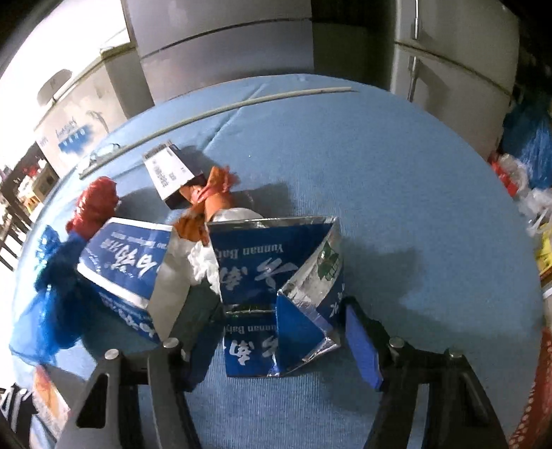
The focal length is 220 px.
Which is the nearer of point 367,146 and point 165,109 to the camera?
point 367,146

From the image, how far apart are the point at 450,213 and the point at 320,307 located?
159 millimetres

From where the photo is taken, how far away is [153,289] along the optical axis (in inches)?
4.02

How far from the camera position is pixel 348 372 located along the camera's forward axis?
0.096 meters

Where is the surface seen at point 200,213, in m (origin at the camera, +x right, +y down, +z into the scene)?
(-0.055, -0.009, 0.153)

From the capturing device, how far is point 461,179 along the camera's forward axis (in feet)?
0.596

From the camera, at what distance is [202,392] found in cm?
9.4

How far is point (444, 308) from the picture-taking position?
10.7 centimetres

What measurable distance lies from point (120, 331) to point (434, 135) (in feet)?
1.422

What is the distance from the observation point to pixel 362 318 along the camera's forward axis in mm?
87

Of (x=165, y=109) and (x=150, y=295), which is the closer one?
(x=150, y=295)

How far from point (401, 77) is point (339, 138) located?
20.06 inches

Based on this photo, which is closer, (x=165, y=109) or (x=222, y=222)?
(x=222, y=222)

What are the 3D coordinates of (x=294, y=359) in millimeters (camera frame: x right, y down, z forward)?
(9, 69, 97)

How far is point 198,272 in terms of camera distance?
11.8 cm

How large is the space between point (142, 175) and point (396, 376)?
0.308 meters

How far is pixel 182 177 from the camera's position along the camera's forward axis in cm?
19.2

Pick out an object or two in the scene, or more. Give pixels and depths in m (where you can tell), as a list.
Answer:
- white labelled box (167, 169): 0.207 m
- red bag (97, 204): 0.169 m
- orange wrapper (213, 194): 0.158 m
- red mesh basket (538, 392)
- long white rod (220, 109): 0.330 m
